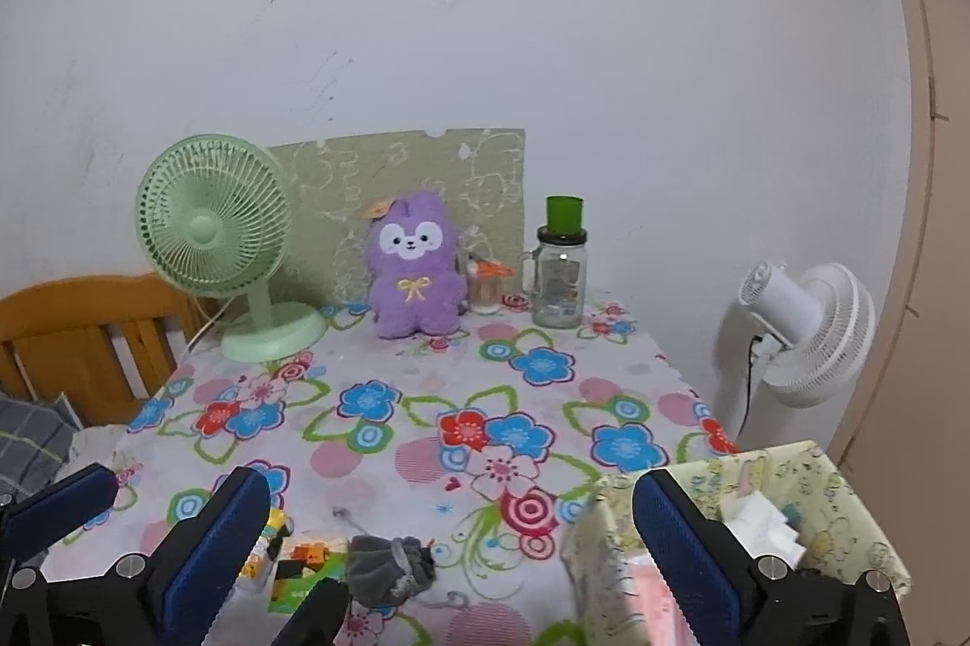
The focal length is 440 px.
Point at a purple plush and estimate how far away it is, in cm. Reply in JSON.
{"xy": [411, 246], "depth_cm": 61.9}
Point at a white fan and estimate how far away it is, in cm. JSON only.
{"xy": [819, 320], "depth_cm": 58.2}
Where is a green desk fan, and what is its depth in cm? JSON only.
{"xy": [213, 211], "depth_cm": 44.5}
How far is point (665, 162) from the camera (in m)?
0.66
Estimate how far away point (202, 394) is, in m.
0.52
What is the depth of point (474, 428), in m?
0.45
